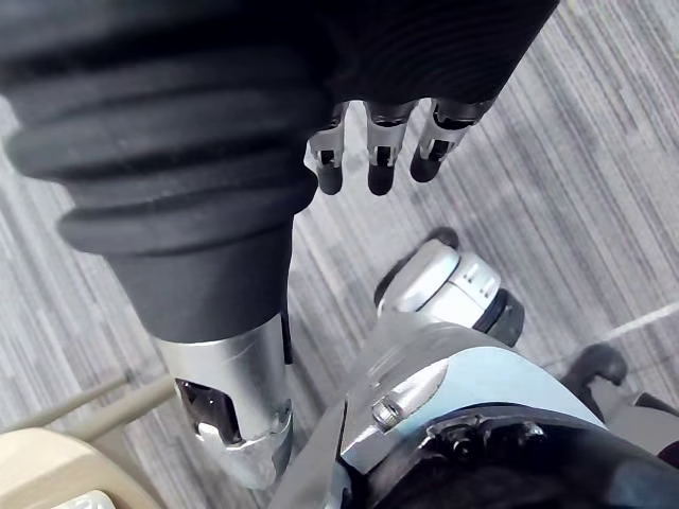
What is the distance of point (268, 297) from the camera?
96mm

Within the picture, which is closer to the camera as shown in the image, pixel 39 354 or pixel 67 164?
pixel 67 164

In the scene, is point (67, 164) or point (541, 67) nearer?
point (67, 164)

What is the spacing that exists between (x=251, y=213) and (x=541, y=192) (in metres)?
0.617

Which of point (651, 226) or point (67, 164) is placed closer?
point (67, 164)

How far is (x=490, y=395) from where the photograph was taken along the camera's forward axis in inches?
4.23

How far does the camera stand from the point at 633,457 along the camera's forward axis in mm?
79

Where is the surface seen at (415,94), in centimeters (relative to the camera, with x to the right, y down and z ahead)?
(1.8, -3.6, 6.8)

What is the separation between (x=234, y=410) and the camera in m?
0.117

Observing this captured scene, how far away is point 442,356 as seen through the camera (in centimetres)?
11.6

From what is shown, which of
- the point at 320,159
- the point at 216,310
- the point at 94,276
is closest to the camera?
the point at 216,310

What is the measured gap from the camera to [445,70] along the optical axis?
0.060 metres

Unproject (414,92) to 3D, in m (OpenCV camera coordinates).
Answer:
(0.017, -0.036, 0.067)

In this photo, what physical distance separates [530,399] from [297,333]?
57.4 centimetres

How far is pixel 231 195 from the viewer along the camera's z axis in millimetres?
56

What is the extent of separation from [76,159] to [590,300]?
68.1 centimetres

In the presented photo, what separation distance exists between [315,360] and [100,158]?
629 millimetres

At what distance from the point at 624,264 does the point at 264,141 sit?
67.8 cm

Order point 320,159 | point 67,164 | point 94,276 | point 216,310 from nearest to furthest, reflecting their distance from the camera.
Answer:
point 67,164
point 216,310
point 320,159
point 94,276

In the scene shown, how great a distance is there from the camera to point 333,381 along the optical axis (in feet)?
2.123

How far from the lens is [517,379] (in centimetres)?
11.6

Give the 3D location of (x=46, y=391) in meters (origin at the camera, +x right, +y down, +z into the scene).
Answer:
(-0.764, 0.338, 0.853)
